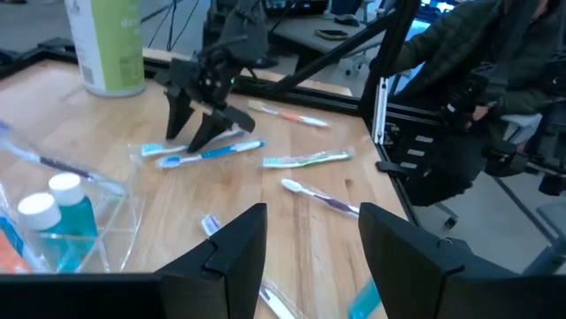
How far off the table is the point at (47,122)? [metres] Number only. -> 0.000
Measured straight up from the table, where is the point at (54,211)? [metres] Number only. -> 0.091
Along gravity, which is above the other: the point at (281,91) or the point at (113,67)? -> point at (113,67)
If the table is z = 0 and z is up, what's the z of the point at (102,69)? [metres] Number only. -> 0.055
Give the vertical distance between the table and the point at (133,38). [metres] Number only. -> 0.107
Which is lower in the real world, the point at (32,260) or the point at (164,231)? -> point at (164,231)
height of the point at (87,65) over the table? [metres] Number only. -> 0.057
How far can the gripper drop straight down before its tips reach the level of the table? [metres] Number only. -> 0.220
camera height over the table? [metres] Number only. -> 0.299
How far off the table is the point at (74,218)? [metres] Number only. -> 0.067
